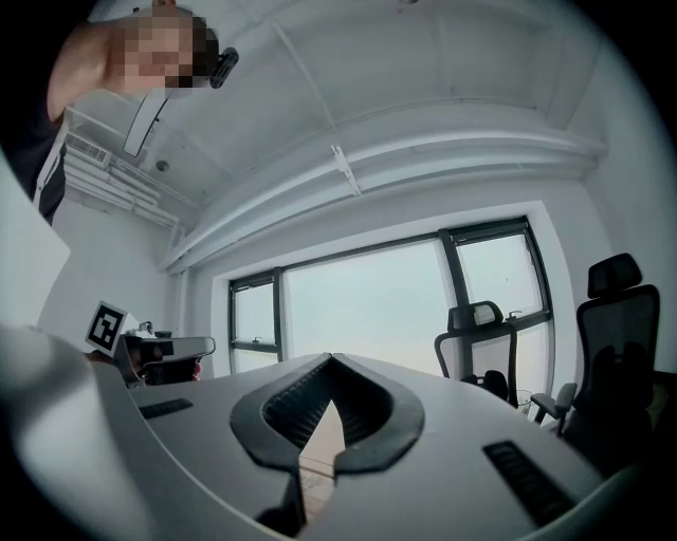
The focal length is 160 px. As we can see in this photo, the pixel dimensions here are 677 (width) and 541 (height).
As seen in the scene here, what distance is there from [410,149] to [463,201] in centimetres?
52.0

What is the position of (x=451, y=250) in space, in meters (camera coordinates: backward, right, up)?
(-1.099, 0.881, 0.161)

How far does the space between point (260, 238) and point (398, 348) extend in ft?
5.101

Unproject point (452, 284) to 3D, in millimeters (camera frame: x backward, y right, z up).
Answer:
(-1063, 860, -102)

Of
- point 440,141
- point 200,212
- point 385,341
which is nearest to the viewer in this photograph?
point 440,141

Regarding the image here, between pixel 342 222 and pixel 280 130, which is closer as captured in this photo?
pixel 342 222

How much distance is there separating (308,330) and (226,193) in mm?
1987

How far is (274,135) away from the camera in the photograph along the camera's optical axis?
53.76 inches

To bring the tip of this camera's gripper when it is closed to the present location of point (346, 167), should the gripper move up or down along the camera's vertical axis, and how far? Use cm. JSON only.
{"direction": "up", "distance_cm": 60.7}

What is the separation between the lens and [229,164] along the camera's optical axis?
1.552m

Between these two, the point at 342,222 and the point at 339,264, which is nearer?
the point at 342,222

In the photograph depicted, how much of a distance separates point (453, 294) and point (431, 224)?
55.4cm

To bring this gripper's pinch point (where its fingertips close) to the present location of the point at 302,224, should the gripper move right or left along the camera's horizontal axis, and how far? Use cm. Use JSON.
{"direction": "left", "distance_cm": 30.2}

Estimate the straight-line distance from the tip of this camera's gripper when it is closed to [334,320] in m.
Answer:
1.302

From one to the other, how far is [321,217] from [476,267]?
1314mm

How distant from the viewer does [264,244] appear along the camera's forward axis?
54.82 inches

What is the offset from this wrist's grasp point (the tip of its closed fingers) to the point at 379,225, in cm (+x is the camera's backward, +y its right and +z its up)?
(-95.9, 28.7, 37.1)

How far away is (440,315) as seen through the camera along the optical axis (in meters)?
1.093

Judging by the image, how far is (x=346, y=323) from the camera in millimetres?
1315

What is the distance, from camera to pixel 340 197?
3.296 ft

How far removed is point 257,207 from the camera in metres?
1.067

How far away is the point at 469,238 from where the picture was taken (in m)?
1.065

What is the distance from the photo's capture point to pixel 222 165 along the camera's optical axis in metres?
1.540

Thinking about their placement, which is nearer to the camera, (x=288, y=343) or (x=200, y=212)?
(x=288, y=343)

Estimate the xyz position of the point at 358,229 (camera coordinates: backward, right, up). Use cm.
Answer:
(-111.1, 13.7, 29.7)

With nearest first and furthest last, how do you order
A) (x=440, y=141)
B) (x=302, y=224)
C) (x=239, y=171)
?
(x=440, y=141), (x=302, y=224), (x=239, y=171)

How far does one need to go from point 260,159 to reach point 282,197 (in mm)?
1187
